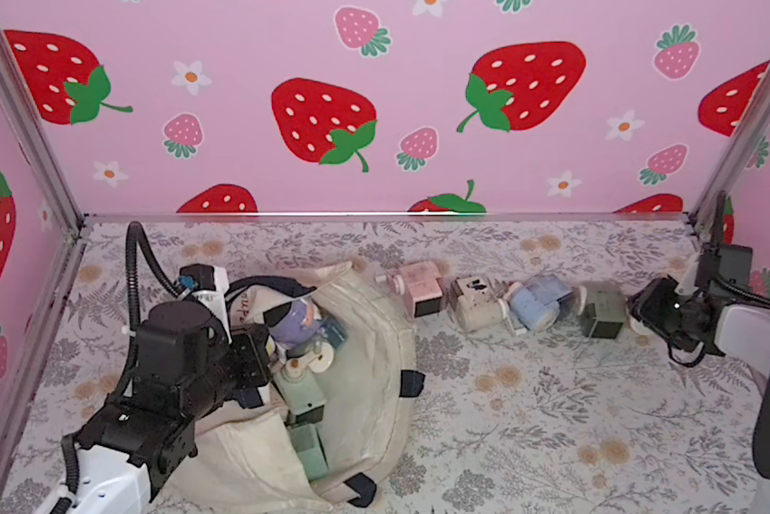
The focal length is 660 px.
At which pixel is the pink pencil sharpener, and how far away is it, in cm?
(422, 279), 107.6 cm
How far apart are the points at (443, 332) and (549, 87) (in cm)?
43.2
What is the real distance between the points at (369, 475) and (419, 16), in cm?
65.6
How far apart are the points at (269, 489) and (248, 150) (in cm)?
61.8
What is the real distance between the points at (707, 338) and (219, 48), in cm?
79.1
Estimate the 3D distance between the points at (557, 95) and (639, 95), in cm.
14.1
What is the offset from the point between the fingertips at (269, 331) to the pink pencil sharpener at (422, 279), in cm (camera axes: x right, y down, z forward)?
21.6, -6.5, 25.5
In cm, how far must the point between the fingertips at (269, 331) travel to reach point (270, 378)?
10.7
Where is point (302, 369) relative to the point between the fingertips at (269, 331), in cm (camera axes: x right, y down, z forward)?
3.1, 6.3, 12.0
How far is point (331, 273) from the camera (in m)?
0.876
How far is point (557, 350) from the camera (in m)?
1.057
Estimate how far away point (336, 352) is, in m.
1.007
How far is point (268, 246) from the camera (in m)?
1.196
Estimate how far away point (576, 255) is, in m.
1.186
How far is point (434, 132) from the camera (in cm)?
113.8
